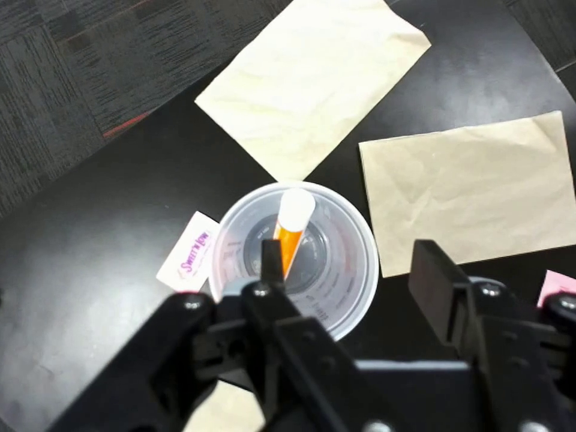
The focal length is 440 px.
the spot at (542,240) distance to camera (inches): 14.1
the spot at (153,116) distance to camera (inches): 13.5
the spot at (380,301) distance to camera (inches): 13.8
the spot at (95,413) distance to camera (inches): 3.1
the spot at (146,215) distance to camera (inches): 13.5
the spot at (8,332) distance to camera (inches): 13.2
